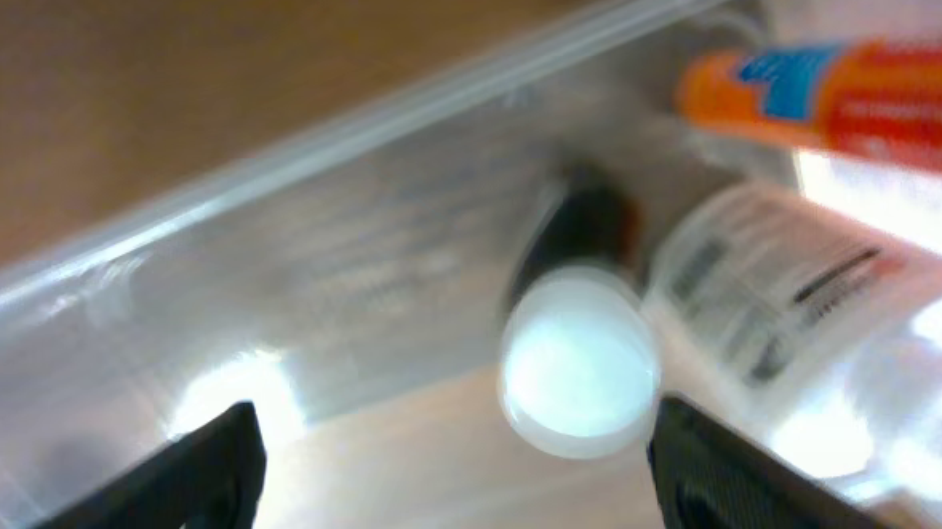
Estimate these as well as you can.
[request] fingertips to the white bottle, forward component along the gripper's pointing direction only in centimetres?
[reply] Along where the gripper points, the separation between its tips and the white bottle is 4 cm.
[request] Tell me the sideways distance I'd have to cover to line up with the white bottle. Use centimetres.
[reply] With respect to the gripper tips, the lateral displacement of the white bottle is 9 cm to the right.
